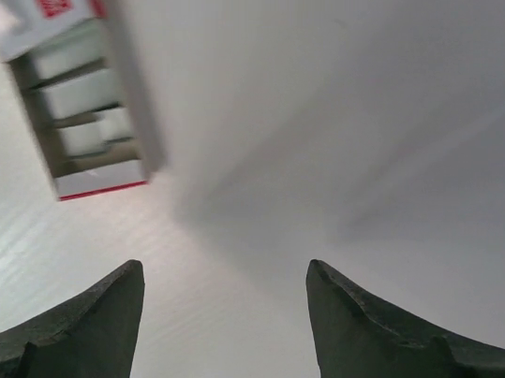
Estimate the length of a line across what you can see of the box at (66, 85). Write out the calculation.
True span ≈ 4.4 cm
Opposite edges: (23, 105), (133, 57)
Apparent span = √((133 - 23)² + (105 - 57)²) = 120 px
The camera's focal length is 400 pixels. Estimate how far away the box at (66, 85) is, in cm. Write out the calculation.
Depth = focal length × true span / apparent span = 400 × 4.4 / 120 = 14.7 cm
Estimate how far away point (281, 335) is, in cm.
18.6
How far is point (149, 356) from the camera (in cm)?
20.2
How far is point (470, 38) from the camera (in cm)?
12.8
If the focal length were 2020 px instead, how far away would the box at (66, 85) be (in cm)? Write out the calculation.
Depth = focal length × true span / apparent span = 2020 × 4.4 / 120 = 74.1 cm
